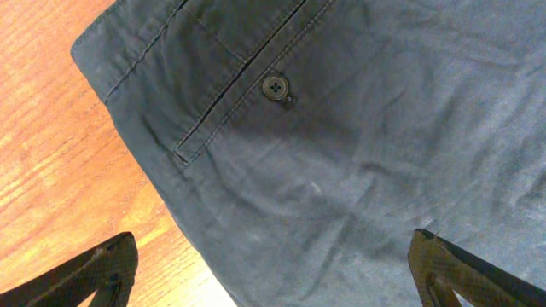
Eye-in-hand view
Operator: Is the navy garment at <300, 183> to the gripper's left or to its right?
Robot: It's right for the navy garment at <300, 183>.
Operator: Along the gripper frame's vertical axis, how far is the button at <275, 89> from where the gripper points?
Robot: It's 3.7 centimeters up.
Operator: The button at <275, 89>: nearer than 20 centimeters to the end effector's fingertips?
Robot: Yes
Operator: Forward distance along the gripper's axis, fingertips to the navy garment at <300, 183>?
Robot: Close to 7.2 centimeters.
